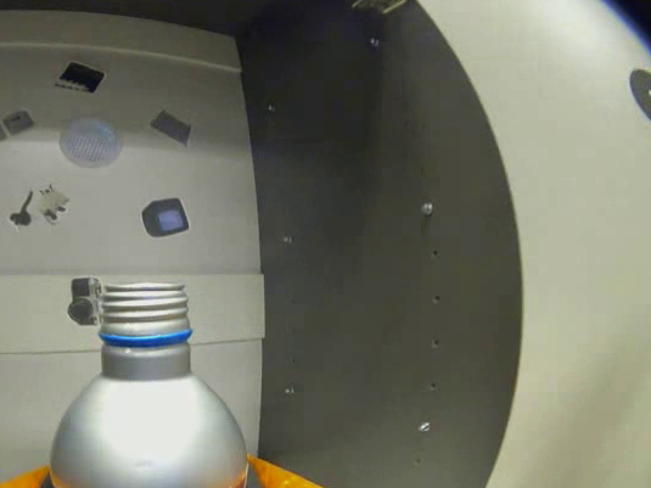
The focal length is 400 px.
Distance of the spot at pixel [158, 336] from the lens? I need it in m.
Around 0.097 m.
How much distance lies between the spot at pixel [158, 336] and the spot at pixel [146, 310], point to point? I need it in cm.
Around 0.9 cm.
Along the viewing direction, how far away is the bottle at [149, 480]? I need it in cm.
Around 7.4 cm.
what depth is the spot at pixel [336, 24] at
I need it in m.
Around 0.326 m.
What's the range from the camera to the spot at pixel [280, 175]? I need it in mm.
Around 402 mm.
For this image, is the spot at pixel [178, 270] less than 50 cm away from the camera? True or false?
True.
